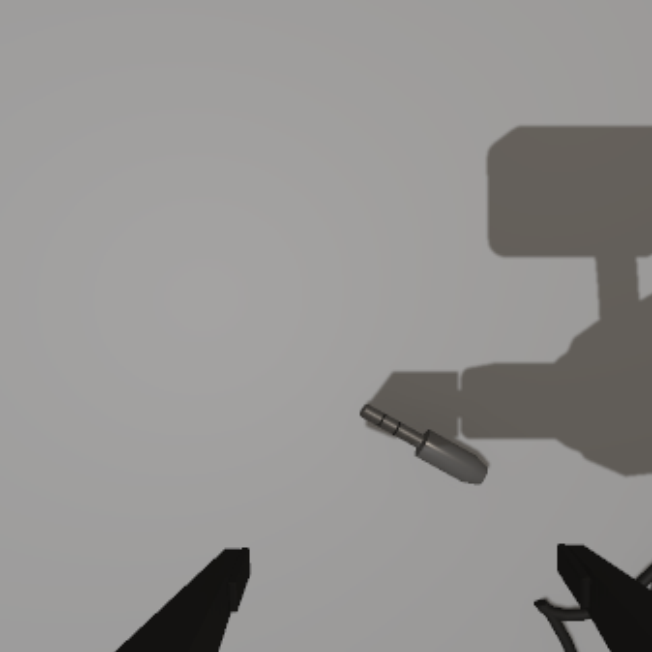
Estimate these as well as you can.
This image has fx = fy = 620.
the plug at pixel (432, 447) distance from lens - 0.258 metres
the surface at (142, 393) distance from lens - 0.278 metres
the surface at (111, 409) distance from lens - 0.280 metres
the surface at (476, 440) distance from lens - 0.270 metres
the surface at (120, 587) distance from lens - 0.288 metres
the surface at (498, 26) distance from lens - 0.251 metres
